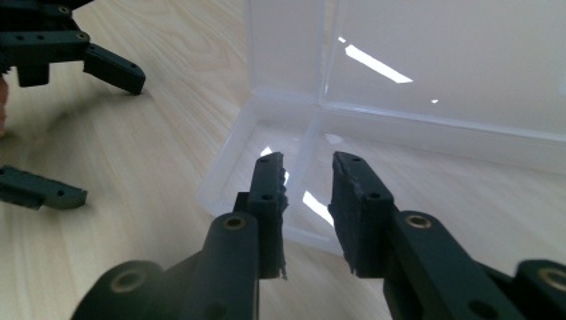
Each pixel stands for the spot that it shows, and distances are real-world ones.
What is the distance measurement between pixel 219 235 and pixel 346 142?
0.395 feet

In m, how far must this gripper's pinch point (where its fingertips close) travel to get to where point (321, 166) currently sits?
0.053

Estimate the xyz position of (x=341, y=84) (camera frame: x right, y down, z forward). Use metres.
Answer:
(0.036, -0.047, 0.180)

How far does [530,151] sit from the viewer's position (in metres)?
0.143

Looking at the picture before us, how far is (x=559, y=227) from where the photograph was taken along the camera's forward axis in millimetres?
126

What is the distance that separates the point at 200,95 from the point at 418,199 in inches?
6.39

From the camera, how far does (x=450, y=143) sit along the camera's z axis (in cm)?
15.7

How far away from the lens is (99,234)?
0.163 meters

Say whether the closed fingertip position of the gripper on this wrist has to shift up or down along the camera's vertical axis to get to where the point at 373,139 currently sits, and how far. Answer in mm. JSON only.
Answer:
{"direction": "up", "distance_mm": 18}

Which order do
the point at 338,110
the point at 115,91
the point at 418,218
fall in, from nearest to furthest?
1. the point at 418,218
2. the point at 338,110
3. the point at 115,91

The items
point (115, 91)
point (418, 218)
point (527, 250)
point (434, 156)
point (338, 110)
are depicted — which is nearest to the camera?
point (418, 218)

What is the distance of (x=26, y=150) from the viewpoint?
0.212 m

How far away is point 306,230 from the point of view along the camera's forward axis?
144 millimetres

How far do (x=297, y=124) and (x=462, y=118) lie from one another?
9.3cm

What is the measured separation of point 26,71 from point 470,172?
0.911ft

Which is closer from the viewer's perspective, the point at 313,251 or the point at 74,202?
the point at 313,251

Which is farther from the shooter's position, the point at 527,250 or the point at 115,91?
the point at 115,91

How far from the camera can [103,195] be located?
7.00 inches

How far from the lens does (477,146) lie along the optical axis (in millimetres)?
152

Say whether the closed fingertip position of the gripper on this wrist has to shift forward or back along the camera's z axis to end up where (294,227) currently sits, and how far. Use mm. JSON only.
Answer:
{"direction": "forward", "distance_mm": 33}

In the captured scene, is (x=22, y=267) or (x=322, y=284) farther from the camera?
(x=22, y=267)

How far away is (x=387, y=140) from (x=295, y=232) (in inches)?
2.97

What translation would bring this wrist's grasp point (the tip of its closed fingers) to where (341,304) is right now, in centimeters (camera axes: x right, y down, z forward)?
(1.6, 5.5, 1.1)

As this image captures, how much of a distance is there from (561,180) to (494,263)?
0.057m

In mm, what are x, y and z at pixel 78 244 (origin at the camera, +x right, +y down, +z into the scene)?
(-114, 47, 161)

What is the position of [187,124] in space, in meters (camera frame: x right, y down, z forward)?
(-0.066, -0.024, 0.201)

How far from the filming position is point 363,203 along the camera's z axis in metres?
0.074
